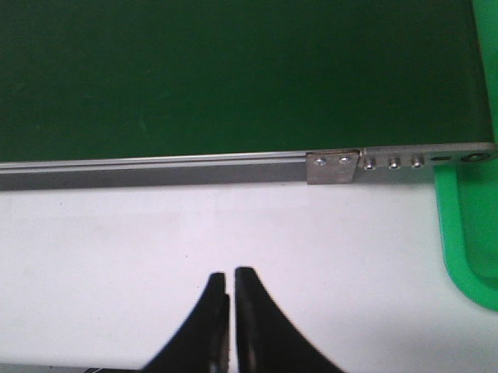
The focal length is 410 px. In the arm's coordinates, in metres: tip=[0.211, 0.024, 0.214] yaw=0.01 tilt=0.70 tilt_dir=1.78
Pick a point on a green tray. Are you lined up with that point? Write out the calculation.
Green tray: pixel (467, 187)
Going straight down, the gripper lands at: (282, 316)
Gap right in the image: about 0.139 m
Gap up in the image: about 0.089 m
Image right, in the arm's axes = (cos(yaw), sin(yaw)) = (cos(0.01), sin(0.01)) = (1.000, 0.010)
Image up, in the arm's axes = (-sin(yaw), cos(yaw)) = (-0.010, 1.000)
Move = gap right * image right + gap up * image up = 0.139 * (1.000, 0.010) + 0.089 * (-0.010, 1.000) = (0.138, 0.090) m
Goal = tip + move = (0.211, 0.024) + (0.138, 0.090) = (0.349, 0.114) m
Length of the move = sqrt(0.138^2 + 0.090^2) = 0.165 m
Lined up (within 0.02 m)? 0.165 >= 0.02, so no
